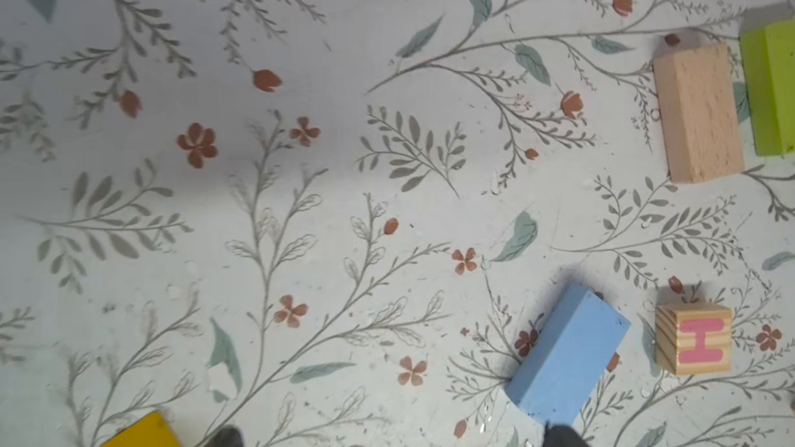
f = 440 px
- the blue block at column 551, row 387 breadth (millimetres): 33
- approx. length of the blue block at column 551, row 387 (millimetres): 60
